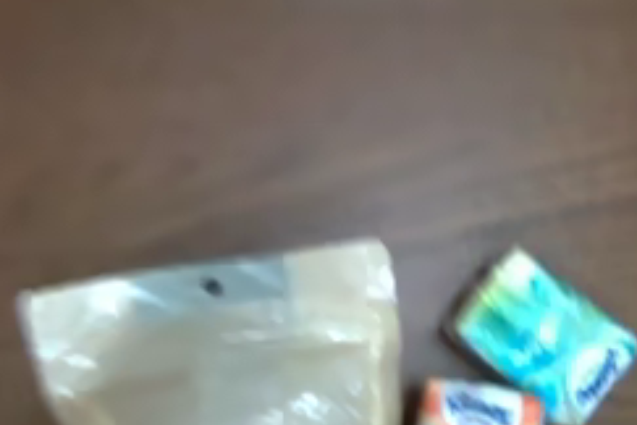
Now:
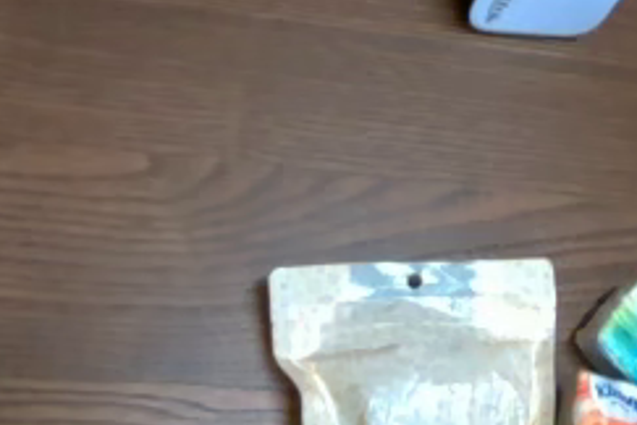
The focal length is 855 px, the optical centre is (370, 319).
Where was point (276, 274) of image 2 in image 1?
[34, 302]
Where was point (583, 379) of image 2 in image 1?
[432, 389]
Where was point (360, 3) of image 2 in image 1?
out of view
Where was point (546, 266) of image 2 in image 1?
[379, 249]
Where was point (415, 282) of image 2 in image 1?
[213, 288]
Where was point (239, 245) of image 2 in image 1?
[11, 263]
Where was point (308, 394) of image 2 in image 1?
out of view
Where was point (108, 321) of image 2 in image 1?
out of view
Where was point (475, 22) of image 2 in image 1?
out of view
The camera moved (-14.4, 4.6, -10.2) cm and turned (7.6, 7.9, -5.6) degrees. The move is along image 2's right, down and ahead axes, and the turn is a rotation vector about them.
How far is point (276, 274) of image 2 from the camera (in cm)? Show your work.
Same point in image 1: (34, 302)
Lens distortion: small
With the camera's turn undone = (34, 302) rotated by (-7.6, -7.9, 5.6) degrees = (-115, 377)
Shift in x = -115 - 276 = -391 px
Pixels from centre = -115 - 370 = -485 px
Depth = (focal length * move right - pixels from centre * move ahead) / shift = (855 * (-14.4) - (-485) * (-10.2)) / (-391) = (-12312 - 4947) / (-391) = -17259 / (-391) = 44.1 cm
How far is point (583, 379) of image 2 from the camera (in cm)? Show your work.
Same point in image 1: (432, 389)
Lens distortion: small
With the camera's turn undone = (432, 389) rotated by (-7.6, -7.9, 5.6) degrees = (301, 505)
Shift in x = 301 - 583 = -282 px
Pixels from centre = 301 - 370 = -69 px
Depth = (focal length * move right - pixels from centre * move ahead) / shift = (855 * (-14.4) - (-69) * (-10.2)) / (-282) = (-12312 - 703.8) / (-282) = -13015.8 / (-282) = 46.2 cm
